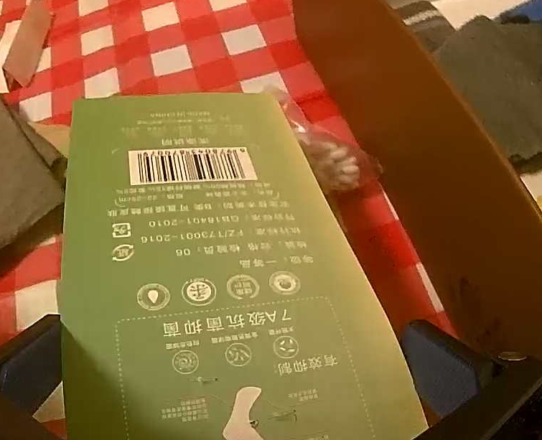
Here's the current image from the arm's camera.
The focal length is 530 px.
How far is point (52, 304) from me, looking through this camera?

28.2 centimeters, roughly.

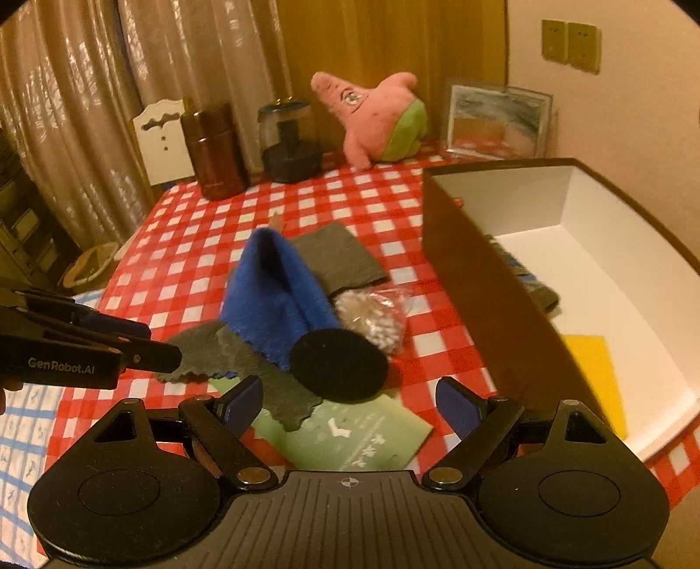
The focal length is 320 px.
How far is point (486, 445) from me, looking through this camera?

6.6 centimeters, roughly.

